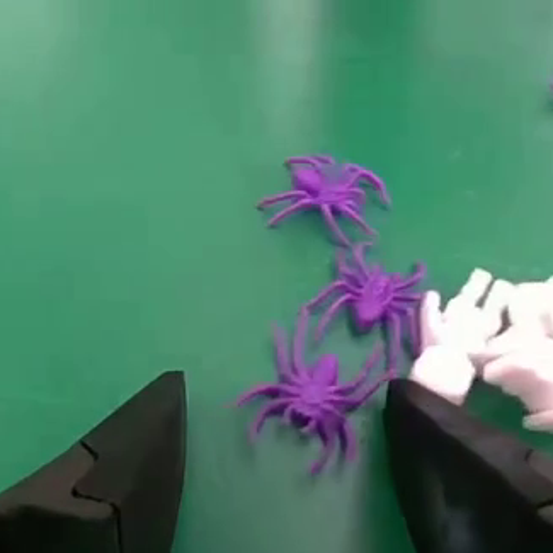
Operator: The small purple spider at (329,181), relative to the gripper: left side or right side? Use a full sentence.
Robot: Relative to my fingers, the small purple spider at (329,181) is on my right.
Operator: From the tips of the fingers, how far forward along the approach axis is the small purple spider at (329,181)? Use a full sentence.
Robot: The fingertips would draw level with the small purple spider at (329,181) after a forward move of 2.4 inches.
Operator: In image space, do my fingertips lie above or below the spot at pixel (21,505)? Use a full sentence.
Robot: The fingertips appear above the spot at pixel (21,505) in the image.
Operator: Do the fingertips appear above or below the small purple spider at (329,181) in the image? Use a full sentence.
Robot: The fingertips appear below the small purple spider at (329,181) in the image.
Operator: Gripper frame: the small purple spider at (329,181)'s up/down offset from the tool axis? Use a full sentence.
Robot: Relative to where the jaws point in the wrist view, the small purple spider at (329,181) is 1.4 inches up.
